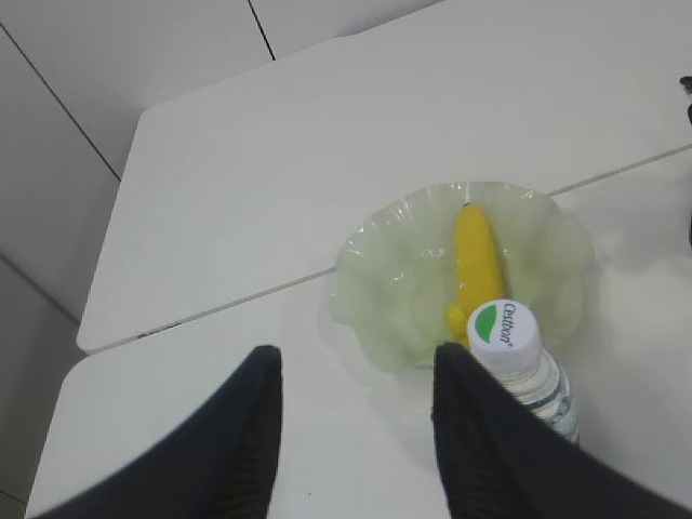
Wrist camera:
The real width of the bottle cap is roughly 31 mm.
The direct distance between the bottle cap at (503, 327) and the banana at (479, 270) works out to 215 mm.
